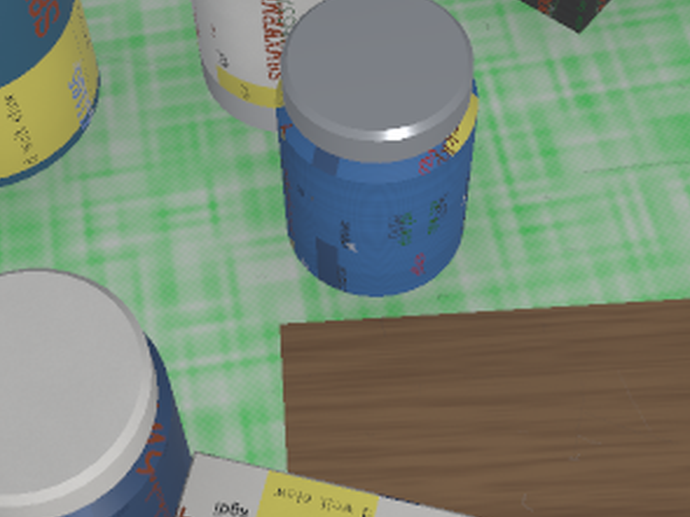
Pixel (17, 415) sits 31 centimeters from the camera.
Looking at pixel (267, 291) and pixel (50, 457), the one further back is pixel (267, 291).
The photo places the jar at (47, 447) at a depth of 31 centimeters.
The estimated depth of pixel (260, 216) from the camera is 48 centimeters.
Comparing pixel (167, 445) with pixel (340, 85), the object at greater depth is pixel (340, 85).
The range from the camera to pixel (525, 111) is 50 centimeters.
